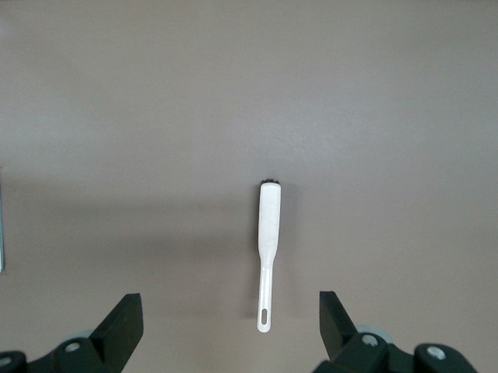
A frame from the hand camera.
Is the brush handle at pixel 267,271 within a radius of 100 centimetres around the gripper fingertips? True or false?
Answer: True.
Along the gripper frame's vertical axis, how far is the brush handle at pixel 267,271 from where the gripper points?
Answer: 14.6 centimetres down.
